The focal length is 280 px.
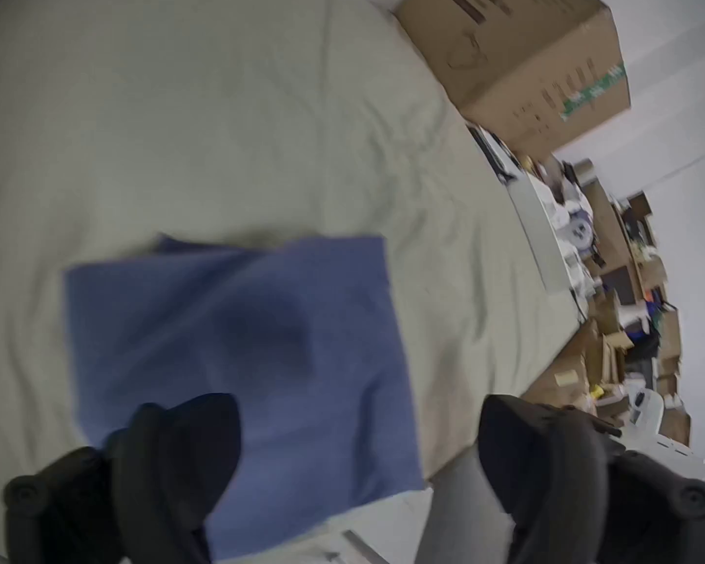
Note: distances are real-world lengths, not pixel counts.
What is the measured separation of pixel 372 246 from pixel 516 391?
0.32 metres

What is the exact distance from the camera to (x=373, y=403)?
222mm

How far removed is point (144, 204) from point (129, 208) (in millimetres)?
13

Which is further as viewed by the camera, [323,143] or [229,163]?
[323,143]

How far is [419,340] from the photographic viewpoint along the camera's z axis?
27.5 centimetres

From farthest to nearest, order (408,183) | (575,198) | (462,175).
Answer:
1. (575,198)
2. (462,175)
3. (408,183)

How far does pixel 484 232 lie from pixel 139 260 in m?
0.46

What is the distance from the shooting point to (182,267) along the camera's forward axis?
0.16 m

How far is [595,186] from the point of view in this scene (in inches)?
43.39

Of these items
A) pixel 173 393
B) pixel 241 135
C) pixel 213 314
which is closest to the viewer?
pixel 173 393

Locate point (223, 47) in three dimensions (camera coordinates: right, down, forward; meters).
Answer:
(-0.166, -0.292, 0.241)

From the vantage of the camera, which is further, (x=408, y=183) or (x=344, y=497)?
(x=408, y=183)

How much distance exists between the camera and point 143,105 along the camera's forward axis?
176 millimetres

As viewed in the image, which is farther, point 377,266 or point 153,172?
point 377,266

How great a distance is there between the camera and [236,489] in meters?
0.15

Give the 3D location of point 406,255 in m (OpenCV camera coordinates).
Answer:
(0.060, -0.030, 0.301)

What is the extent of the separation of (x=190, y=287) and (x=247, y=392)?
0.08 meters

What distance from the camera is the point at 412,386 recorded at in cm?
25.4

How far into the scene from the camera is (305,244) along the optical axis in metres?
0.22

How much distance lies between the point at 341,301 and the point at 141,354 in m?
0.15

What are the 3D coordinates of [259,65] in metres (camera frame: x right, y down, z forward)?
(-0.119, -0.267, 0.264)

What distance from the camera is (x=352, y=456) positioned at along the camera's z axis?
0.20 meters

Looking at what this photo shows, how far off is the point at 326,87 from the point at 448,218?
9.91 inches
